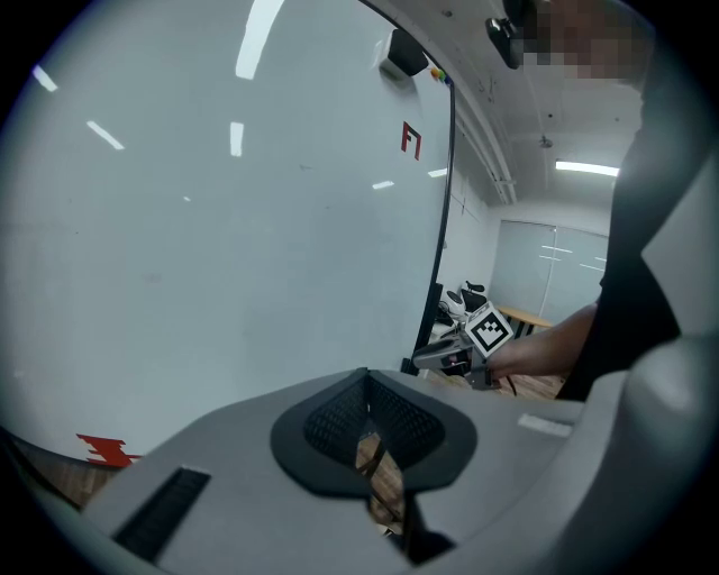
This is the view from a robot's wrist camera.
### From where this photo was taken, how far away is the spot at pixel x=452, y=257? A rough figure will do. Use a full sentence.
The spot at pixel x=452, y=257 sits 222 cm from the camera.

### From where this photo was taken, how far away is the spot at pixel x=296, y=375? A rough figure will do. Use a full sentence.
The spot at pixel x=296, y=375 sits 21 cm from the camera.

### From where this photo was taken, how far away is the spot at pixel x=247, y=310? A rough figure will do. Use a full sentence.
The spot at pixel x=247, y=310 sits 16 cm from the camera.

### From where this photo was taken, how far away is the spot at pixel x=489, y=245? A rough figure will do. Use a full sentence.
The spot at pixel x=489, y=245 sits 290 cm from the camera.

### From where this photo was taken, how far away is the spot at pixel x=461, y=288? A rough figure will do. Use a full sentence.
The spot at pixel x=461, y=288 sits 265 cm from the camera.

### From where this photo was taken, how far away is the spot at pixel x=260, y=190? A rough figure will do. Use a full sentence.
The spot at pixel x=260, y=190 sits 14 cm from the camera.

